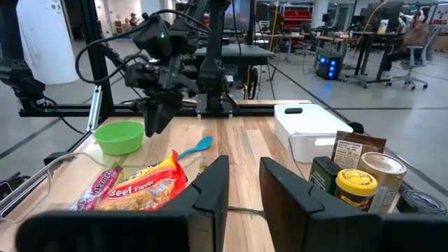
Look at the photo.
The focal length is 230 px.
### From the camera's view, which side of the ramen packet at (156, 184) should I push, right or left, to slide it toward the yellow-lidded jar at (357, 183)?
left

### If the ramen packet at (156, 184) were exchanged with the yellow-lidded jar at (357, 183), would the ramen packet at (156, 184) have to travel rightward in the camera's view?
yes

